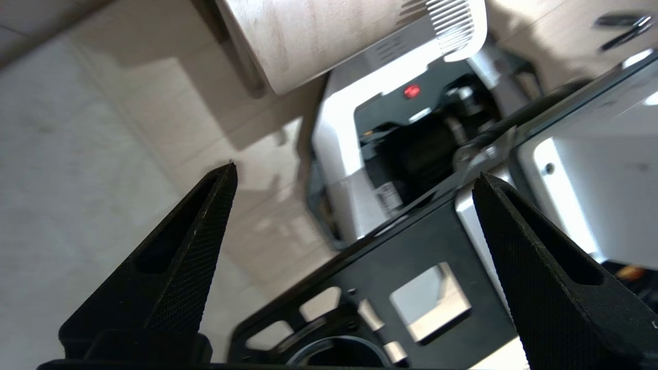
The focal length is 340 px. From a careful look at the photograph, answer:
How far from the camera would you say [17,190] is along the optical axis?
91.6 centimetres

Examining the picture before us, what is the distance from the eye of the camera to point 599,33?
966 millimetres

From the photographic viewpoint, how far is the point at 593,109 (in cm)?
28.1

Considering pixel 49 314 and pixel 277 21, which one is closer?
pixel 277 21

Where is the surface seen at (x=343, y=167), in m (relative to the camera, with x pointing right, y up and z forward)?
(0.028, 0.048, 0.687)

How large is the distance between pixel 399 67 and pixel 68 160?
918 millimetres

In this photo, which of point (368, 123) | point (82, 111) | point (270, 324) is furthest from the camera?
point (82, 111)

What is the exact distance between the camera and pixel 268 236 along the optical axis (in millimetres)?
1021

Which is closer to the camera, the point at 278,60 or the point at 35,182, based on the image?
the point at 278,60

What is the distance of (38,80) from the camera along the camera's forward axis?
2.826 feet

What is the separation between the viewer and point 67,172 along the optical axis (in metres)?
0.927

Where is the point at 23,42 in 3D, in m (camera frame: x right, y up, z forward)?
(-0.747, 0.362, 0.809)

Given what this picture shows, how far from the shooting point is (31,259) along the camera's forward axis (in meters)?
0.960

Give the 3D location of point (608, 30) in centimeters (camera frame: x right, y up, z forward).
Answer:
(81.5, 47.0, 96.8)

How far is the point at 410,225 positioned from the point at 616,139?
15.3 cm

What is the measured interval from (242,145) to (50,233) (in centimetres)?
60.8

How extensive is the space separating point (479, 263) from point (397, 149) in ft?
1.599

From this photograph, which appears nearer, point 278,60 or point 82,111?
point 278,60

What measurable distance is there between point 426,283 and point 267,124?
30.47 inches

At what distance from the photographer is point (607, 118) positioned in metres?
0.255

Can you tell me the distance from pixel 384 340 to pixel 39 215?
1088 millimetres

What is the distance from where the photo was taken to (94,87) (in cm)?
88.8

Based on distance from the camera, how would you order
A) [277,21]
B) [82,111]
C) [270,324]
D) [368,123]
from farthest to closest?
1. [82,111]
2. [368,123]
3. [270,324]
4. [277,21]
